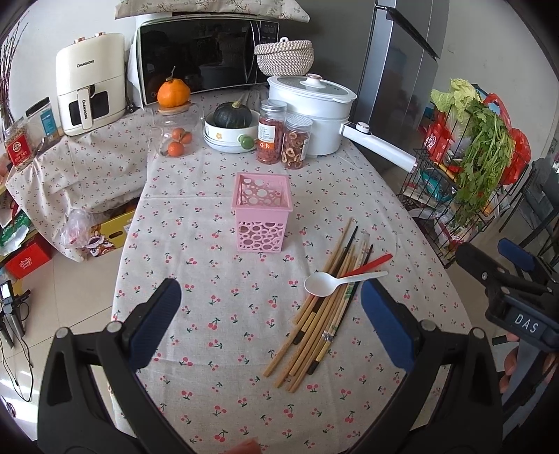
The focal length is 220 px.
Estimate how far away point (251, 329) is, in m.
0.252
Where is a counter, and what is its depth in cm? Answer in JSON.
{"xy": [210, 279], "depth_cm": 29.6}
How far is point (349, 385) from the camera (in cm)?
19.5
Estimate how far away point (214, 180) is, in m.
0.444
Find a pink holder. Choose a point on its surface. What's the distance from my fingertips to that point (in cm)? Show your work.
Where the fingertips would meet: pixel (269, 275), depth ≈ 13.1 cm
Pink holder: pixel (261, 217), depth ≈ 27.9 cm
Forward = object depth − fingertip depth = 27.9 − 13.1 = 14.8 cm
Right of the fingertips ≈ -1.1 cm
Down from the fingertips ≈ -3.7 cm
Distance = √(forward² + right² + down²) = √(14.8² + (-1.1)² + (-3.7)²) = 15.3 cm
